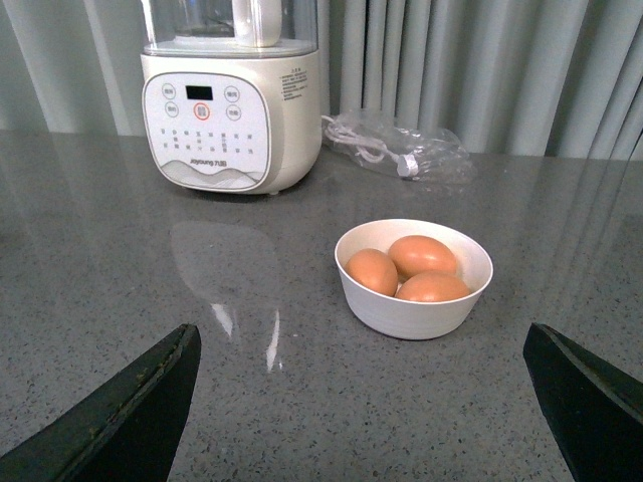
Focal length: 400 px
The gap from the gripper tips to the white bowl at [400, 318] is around 18 centimeters.
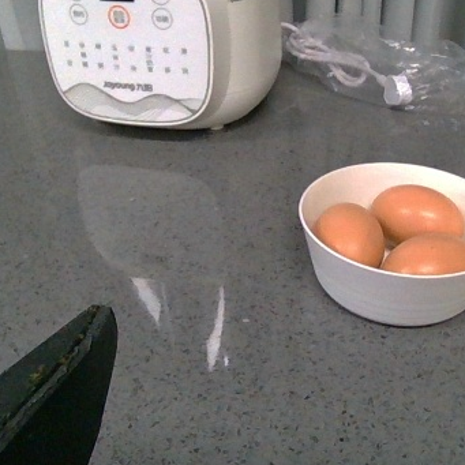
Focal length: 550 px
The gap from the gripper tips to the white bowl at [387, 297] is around 18 centimeters.
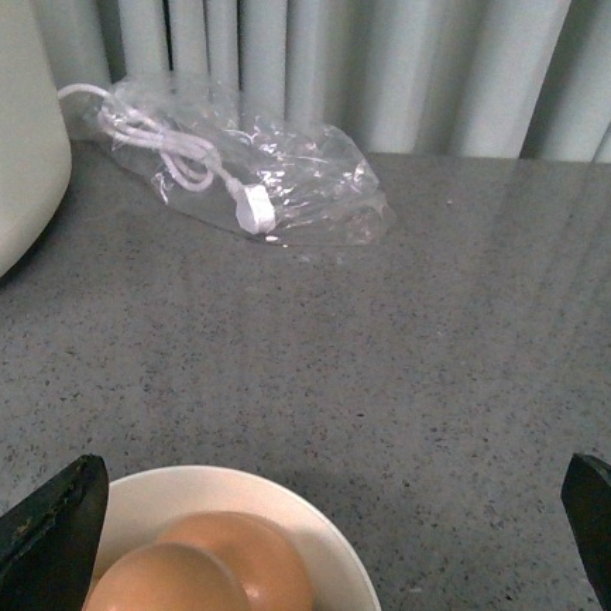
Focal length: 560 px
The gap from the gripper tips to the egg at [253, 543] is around 9 centimeters.
